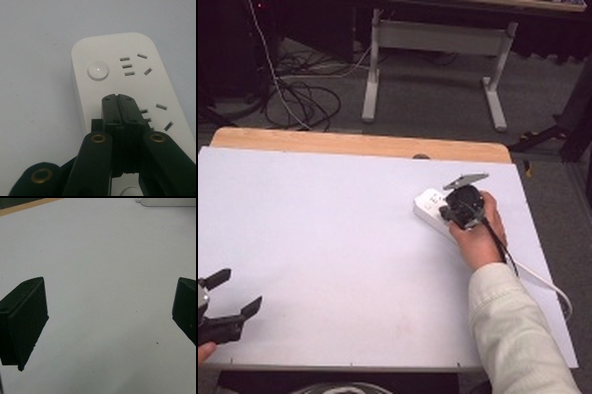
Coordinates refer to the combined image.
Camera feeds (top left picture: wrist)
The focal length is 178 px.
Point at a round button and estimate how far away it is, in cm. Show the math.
Position in the image: (97, 70)
Opposite edges: (87, 70), (108, 70)
Size in pixels = 108 - 87 = 21 px
True size ≈ 1.4 cm
Distance = focal length · true size / size in pixels = 178 · 1.4 / 21 = 11.9 cm
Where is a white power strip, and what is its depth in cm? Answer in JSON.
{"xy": [120, 82], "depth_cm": 12.4}
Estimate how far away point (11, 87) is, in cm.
14.6
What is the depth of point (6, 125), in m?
0.134
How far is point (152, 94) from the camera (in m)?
0.123
